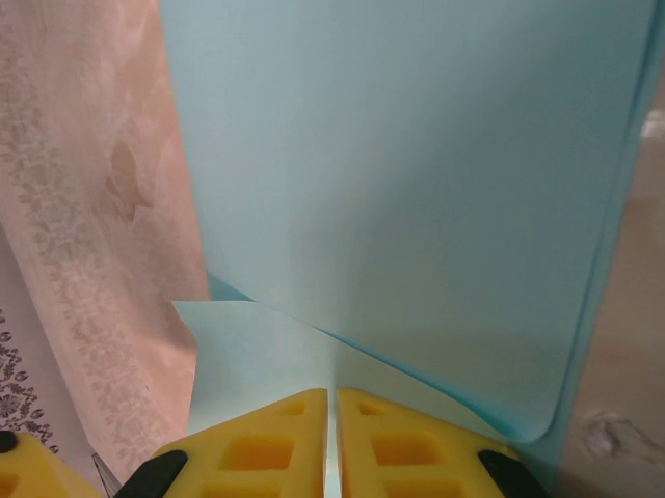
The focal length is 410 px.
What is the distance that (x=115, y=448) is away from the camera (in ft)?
1.246

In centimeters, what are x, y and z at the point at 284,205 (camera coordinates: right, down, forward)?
(-1.0, -1.0, 8.8)

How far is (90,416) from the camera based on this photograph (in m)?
0.453

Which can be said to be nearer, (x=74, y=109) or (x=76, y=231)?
(x=74, y=109)

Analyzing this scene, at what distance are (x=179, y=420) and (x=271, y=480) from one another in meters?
0.162

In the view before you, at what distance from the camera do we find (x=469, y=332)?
64 mm

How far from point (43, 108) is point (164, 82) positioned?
0.141 metres

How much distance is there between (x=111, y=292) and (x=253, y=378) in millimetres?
132

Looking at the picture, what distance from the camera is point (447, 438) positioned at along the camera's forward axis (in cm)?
6.7

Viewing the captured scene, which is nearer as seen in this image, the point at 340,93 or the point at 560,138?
the point at 560,138

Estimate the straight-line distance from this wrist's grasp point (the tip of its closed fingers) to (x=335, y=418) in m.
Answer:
0.006

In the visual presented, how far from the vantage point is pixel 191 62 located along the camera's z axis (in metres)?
0.097

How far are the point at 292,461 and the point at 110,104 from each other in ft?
0.440

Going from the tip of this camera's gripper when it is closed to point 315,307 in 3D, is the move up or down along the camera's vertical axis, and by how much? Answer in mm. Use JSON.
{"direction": "up", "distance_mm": 23}

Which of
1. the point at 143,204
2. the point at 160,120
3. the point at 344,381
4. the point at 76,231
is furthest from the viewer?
the point at 76,231

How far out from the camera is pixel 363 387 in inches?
3.42

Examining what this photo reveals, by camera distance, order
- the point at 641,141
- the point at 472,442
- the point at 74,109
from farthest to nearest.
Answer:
the point at 74,109, the point at 472,442, the point at 641,141

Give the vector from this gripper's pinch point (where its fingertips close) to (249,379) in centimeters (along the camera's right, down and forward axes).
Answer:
(-2.6, 0.3, 3.0)

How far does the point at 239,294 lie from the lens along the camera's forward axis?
114 millimetres

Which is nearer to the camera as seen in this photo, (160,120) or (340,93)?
(340,93)

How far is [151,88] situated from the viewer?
0.115m

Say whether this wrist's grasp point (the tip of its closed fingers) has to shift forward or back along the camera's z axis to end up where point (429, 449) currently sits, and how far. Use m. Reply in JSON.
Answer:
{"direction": "back", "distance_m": 0.024}

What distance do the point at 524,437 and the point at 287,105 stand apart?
7.1 cm

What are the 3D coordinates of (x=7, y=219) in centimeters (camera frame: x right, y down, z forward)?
(-36.7, -3.8, 45.6)

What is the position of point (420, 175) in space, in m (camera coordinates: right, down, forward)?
(0.013, -0.012, 0.062)

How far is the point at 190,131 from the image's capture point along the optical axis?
107 mm

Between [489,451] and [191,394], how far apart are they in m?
0.140
